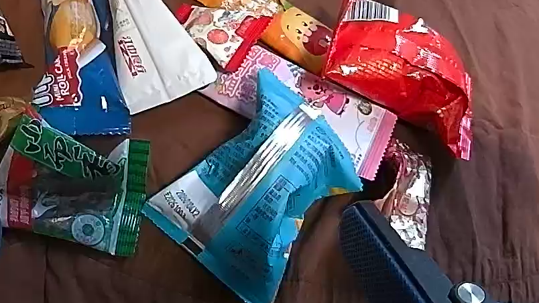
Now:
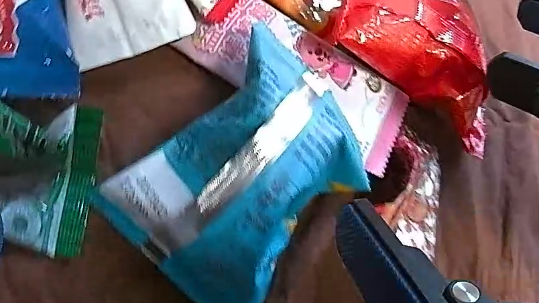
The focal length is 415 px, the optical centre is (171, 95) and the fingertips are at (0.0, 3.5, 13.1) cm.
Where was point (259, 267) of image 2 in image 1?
[270, 250]
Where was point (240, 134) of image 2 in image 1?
[249, 151]
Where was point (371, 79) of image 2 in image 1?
[362, 104]
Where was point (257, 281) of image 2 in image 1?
[271, 262]
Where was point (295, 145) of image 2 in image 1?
[290, 154]
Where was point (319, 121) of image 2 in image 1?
[309, 136]
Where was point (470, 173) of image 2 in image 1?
[463, 176]
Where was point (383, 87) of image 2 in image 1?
[373, 110]
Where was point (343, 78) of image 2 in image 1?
[338, 105]
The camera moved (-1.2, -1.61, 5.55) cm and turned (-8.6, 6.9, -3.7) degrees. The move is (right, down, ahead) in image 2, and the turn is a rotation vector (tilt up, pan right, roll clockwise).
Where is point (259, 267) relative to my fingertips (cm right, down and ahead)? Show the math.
Same point in image 1: (270, 250)
Lens distortion: significant, but it mostly cancels in the depth
With the camera's turn undone = (270, 250) rotated by (8.6, -6.9, 3.7) degrees = (208, 184)
Parallax in y = 184 - 267 = -83 px
Pixels from centre = 184 - 95 = 89 px
Depth = (focal length * move down - pixels from centre * move ahead) / parallax = (415 * (-1.61) - 89 * 5.55) / (-83) = (-668.15 - 493.95) / (-83) = -1162.1 / (-83) = 14.0 cm
Right of the camera ≈ 3.2 cm
Down from the camera ≈ 6.3 cm
From the fingertips = (right, down, depth) - fingertips = (3.2, 6.3, 14.0) - (0.0, 3.5, 13.1) = (3.2, 2.8, 0.9) cm
Would closing now pinch that exact spot? no
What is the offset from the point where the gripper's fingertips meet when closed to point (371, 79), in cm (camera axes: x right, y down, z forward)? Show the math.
Same point in image 1: (362, 104)
Lens distortion: significant, but it mostly cancels in the depth
With the camera's turn undone = (362, 104) rotated by (8.6, -6.9, 3.7) degrees = (306, 53)
Parallax in x = 306 - 371 = -65 px
Pixels from centre = 306 - 171 = 135 px
Depth = (focal length * move right - pixels from centre * move ahead) / parallax = (415 * (-1.2) - 135 * 5.55) / (-65) = (-498 - 749.25) / (-65) = -1247.25 / (-65) = 19.2 cm
Right of the camera ≈ 10.1 cm
Down from the camera ≈ -0.8 cm
From the fingertips = (right, down, depth) - fingertips = (10.1, -0.8, 19.2) - (0.0, 3.5, 13.1) = (10.1, -4.3, 6.1) cm
Would closing now pinch that exact spot? no
